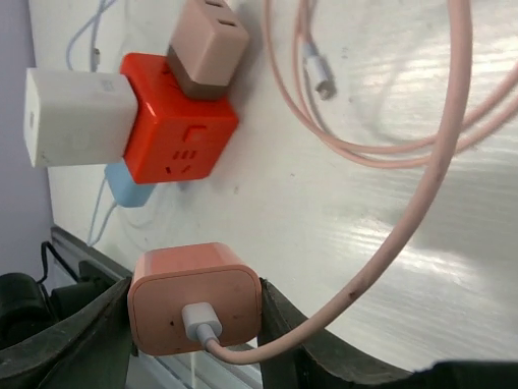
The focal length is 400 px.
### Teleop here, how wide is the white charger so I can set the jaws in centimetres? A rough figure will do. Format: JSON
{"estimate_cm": 6}

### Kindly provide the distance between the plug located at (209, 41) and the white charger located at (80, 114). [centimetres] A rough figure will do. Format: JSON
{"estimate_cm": 8}

